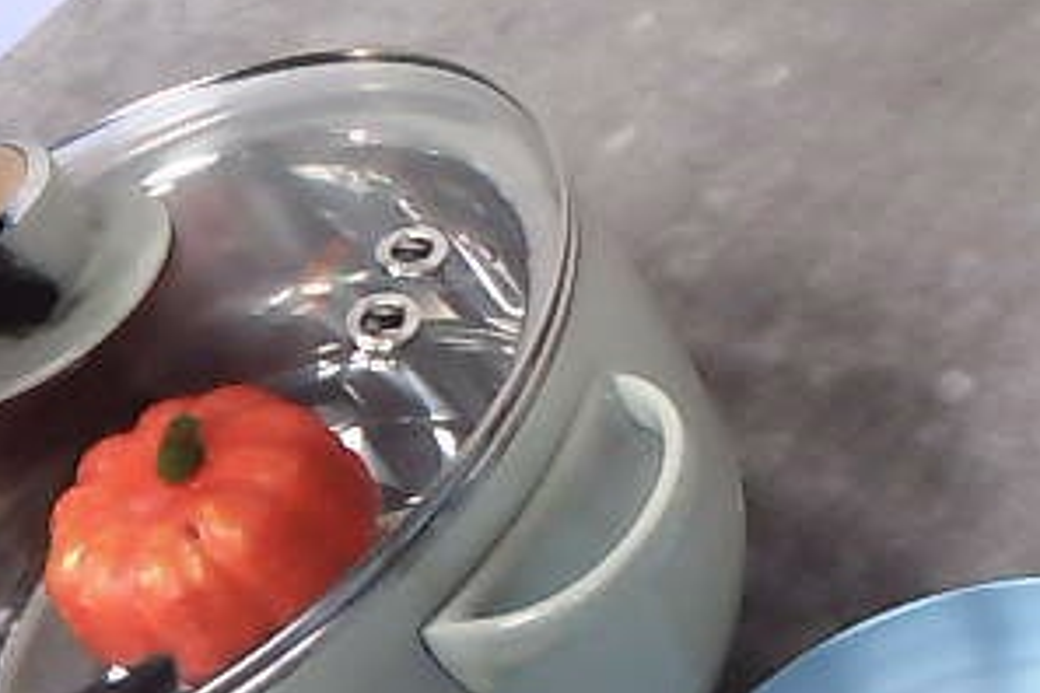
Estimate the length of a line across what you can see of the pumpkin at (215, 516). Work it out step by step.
Actual size ≈ 7.8 cm
Endpoints: (70, 625), (331, 430)
Apparent size = √((331 - 70)² + (625 - 430)²) = 326 px
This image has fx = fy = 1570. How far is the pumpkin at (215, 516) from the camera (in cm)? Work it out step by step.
Depth = focal length × actual size / apparent size = 1570 × 7.8 / 326 = 37.6 cm
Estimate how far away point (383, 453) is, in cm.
48.8
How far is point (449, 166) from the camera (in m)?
0.425
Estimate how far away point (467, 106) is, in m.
0.421
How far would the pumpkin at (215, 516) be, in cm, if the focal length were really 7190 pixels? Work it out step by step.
Depth = focal length × actual size / apparent size = 7190 × 7.8 / 326 = 172.0 cm
